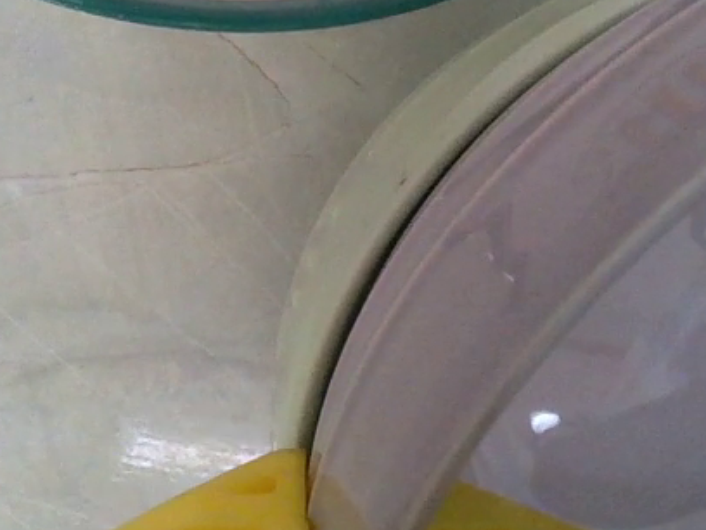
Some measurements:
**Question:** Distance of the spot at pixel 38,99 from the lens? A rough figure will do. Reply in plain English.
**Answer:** Maybe 0.14 meters.

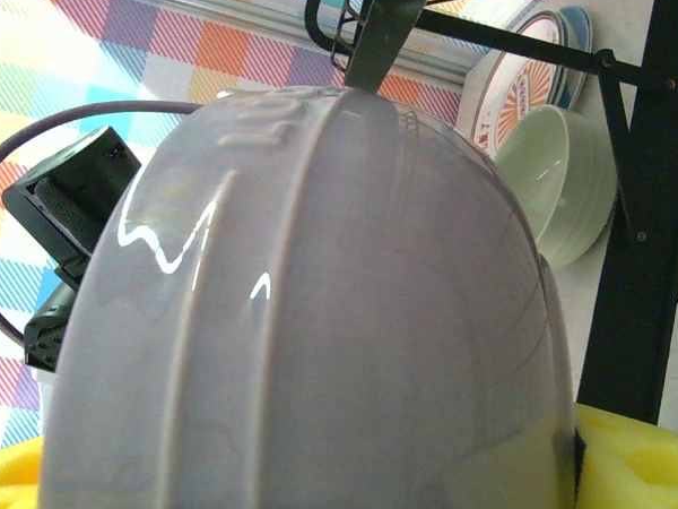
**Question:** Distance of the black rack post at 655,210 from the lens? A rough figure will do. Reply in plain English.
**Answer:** Maybe 0.26 meters.

